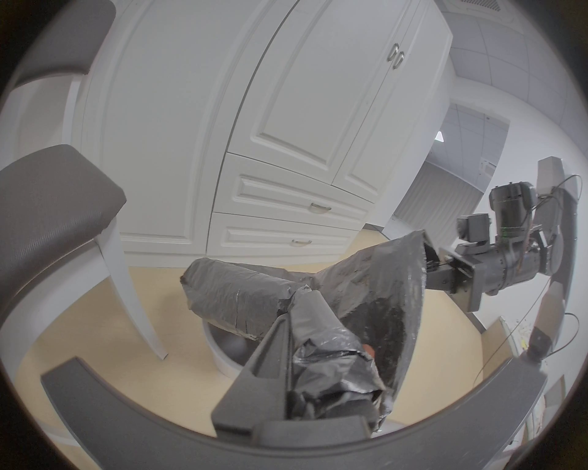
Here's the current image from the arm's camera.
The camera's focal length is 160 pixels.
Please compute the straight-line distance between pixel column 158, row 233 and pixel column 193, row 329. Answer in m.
The distance is about 0.309 metres.
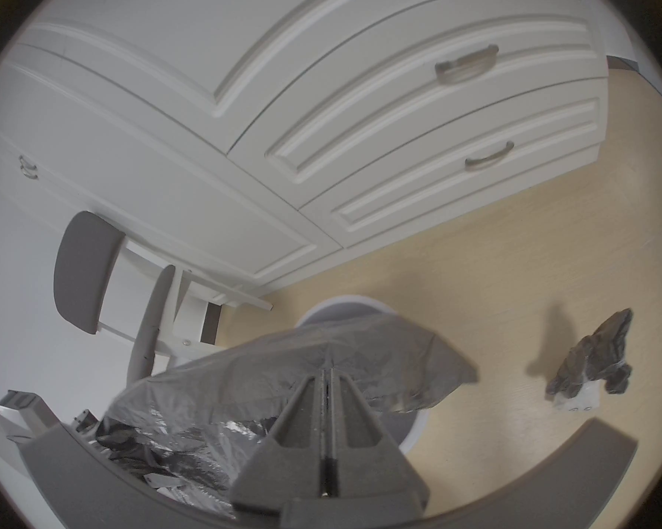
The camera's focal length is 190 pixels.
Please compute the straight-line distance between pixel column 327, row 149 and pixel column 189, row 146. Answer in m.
The distance is about 0.244 metres.
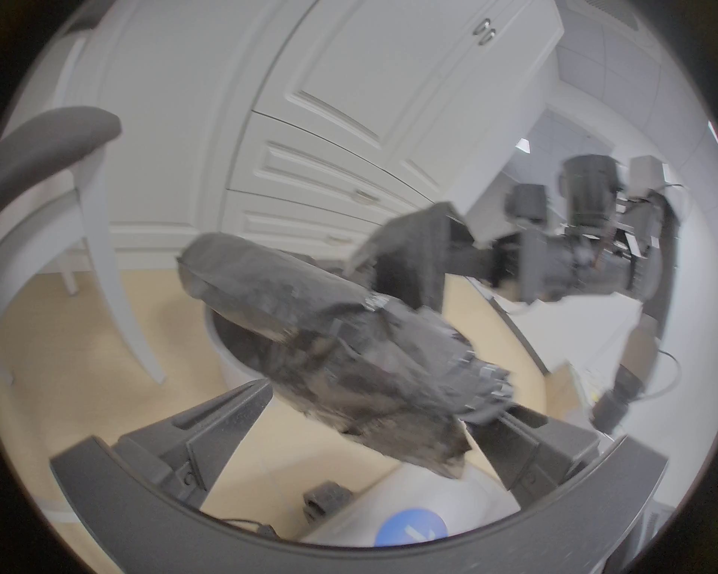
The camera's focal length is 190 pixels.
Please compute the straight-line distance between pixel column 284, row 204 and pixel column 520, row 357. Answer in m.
The distance is about 2.127 metres.
